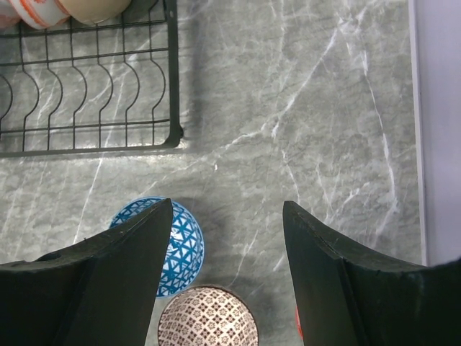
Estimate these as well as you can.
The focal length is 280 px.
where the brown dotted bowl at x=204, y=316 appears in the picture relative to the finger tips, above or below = below
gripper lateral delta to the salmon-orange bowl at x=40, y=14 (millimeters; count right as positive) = -218
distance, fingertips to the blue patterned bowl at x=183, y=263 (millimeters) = 242
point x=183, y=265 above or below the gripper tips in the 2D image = below
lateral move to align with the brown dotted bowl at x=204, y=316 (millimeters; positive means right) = -32
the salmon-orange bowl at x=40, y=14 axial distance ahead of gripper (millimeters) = 258
